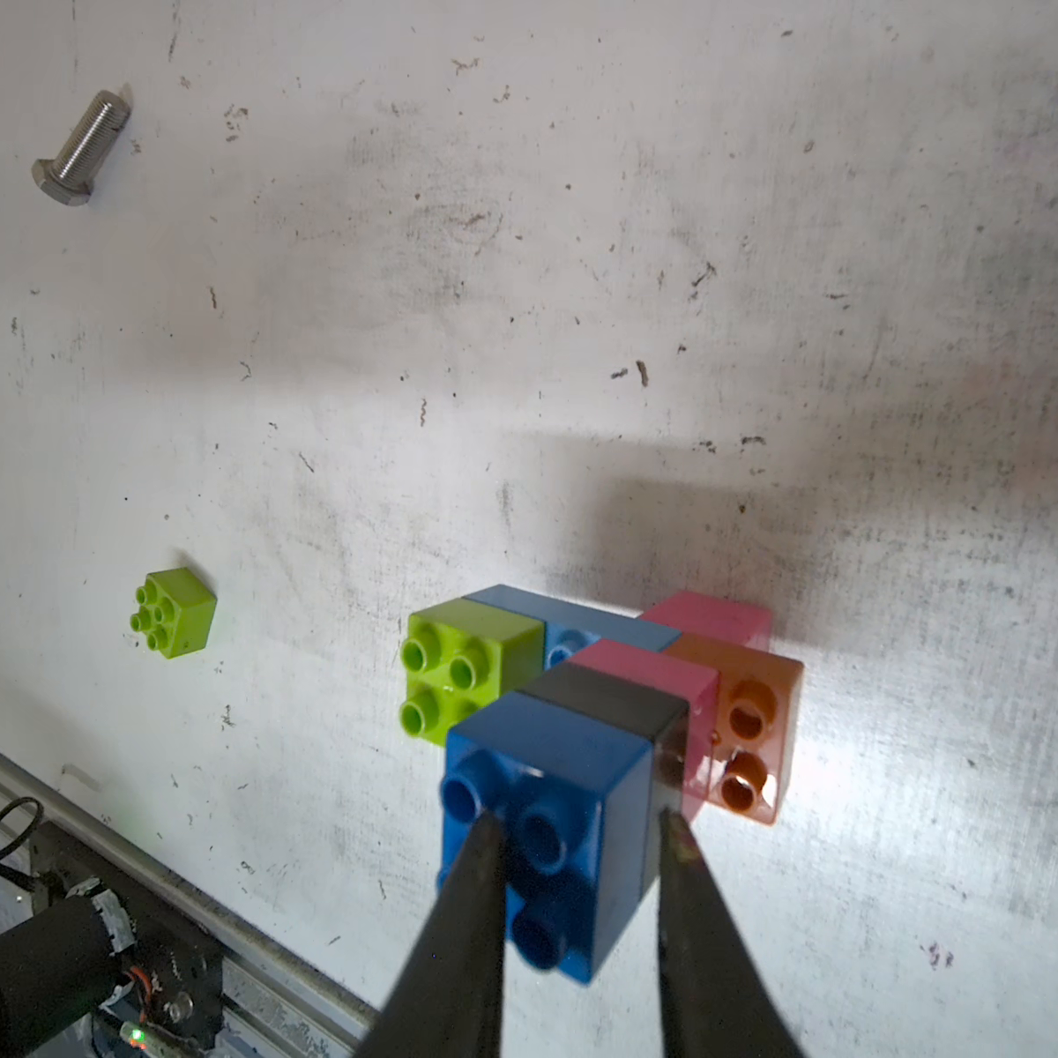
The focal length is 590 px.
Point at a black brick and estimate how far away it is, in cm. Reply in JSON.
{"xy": [608, 704], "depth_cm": 12.6}
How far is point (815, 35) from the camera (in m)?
0.17
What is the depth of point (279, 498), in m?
0.28
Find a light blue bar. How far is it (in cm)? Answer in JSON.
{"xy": [565, 614], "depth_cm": 18.7}
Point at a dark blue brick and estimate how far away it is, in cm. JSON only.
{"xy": [547, 798], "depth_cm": 9.8}
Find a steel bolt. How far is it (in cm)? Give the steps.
Position in the image: (82, 152)
Opposite edges: (47, 196), (129, 106)
Span in pixels = sqrt((129 - 47)**2 + (196 - 106)**2) = 122 px
Actual span ~ 7.0 cm
Distance from the camera = focal length * actual span / span in pixels = 590 * 7.0 / 122 = 33.9 cm
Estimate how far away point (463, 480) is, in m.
0.24
